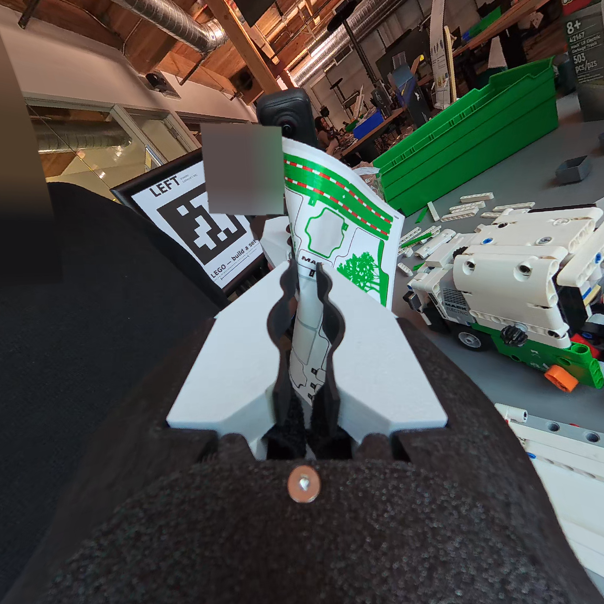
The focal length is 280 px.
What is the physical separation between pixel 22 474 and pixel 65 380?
2.11 inches

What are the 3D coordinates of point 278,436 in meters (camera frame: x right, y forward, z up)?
(-0.020, 0.247, -0.117)

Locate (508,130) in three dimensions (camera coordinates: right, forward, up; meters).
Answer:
(0.340, 0.436, 0.284)

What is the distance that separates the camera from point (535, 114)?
0.419 metres

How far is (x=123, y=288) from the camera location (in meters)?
0.264

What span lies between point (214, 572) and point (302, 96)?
0.868ft

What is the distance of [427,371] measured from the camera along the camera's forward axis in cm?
7.5

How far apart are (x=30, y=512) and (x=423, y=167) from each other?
60.4 cm

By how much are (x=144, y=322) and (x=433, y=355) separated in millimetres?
256

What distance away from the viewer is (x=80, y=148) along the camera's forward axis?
113.06 inches

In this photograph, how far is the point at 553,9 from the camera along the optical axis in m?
3.658

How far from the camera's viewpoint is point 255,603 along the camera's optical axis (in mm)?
39

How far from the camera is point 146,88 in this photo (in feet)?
11.145

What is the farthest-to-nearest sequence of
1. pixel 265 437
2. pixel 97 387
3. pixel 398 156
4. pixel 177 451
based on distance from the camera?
pixel 398 156 → pixel 265 437 → pixel 97 387 → pixel 177 451

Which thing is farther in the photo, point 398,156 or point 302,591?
point 398,156

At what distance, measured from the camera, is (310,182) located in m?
0.137

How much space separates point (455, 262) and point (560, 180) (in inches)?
10.76

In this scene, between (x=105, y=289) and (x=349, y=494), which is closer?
(x=349, y=494)

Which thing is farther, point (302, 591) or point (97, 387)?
point (97, 387)

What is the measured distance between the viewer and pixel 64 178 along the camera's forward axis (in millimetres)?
2641

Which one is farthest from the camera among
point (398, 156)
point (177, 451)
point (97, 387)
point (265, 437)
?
point (398, 156)

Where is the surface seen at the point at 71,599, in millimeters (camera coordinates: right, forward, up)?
(-31, 40, -41)

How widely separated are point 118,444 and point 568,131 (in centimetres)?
63.2
